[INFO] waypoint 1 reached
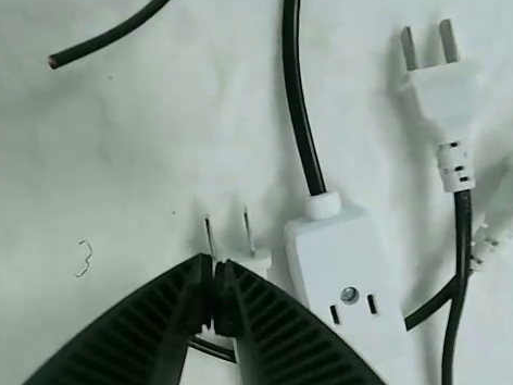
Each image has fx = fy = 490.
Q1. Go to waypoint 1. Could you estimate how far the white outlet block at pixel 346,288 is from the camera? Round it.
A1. roughly 15 cm

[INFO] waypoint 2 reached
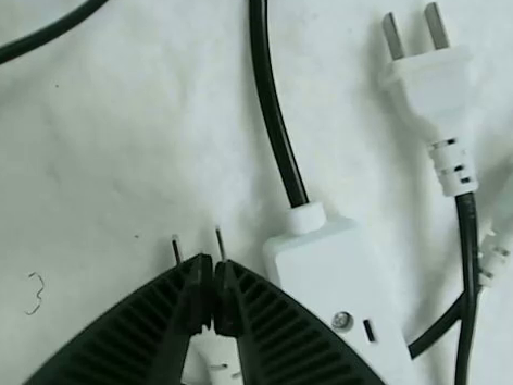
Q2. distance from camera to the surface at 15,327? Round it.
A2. roughly 14 cm

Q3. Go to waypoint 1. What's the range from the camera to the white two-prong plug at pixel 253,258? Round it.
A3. roughly 17 cm

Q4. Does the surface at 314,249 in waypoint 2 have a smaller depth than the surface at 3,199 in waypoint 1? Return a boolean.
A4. true

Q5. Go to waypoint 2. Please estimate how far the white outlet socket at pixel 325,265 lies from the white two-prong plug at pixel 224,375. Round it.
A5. roughly 5 cm

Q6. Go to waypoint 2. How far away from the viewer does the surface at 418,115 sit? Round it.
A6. roughly 14 cm

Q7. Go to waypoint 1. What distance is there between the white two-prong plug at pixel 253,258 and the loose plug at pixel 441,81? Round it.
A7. roughly 8 cm

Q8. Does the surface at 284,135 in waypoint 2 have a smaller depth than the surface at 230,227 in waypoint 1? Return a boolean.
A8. true

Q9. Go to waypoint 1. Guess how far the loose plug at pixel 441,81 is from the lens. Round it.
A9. roughly 16 cm

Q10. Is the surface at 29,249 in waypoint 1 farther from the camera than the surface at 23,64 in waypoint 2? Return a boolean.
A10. true

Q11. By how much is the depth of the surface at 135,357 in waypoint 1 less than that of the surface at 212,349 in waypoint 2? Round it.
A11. 5 cm

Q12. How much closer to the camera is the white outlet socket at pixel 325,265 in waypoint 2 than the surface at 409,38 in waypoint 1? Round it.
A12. 3 cm

